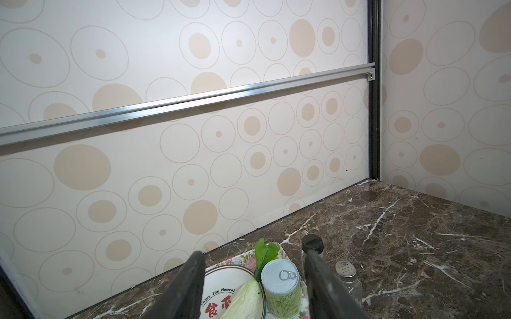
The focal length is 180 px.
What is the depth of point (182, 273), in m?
0.075
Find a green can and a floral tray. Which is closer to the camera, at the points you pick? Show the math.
Green can: pixel (279, 275), depth ~ 35.4 cm
Floral tray: pixel (245, 259), depth ~ 47.8 cm
Comparison: 35.4 < 47.8
Closer: green can
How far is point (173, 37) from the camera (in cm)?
44.9
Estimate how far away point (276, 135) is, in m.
0.620
